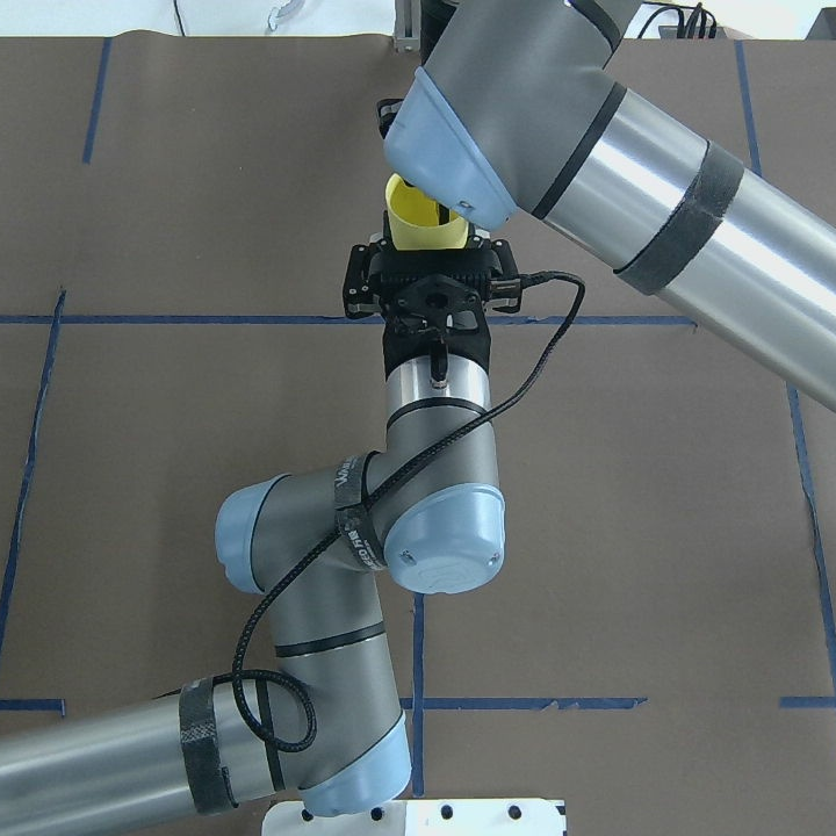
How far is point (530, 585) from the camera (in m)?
0.796
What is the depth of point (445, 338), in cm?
55.3
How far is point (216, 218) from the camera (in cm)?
94.1
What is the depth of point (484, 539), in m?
0.491
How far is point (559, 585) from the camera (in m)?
0.796
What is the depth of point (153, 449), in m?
0.845
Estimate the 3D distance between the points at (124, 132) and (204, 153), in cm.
10.0
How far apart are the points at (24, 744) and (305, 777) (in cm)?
17.1
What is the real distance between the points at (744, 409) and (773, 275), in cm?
50.8
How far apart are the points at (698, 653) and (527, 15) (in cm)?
61.3
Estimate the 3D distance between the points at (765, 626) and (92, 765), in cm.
60.5
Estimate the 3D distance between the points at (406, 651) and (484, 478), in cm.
32.5
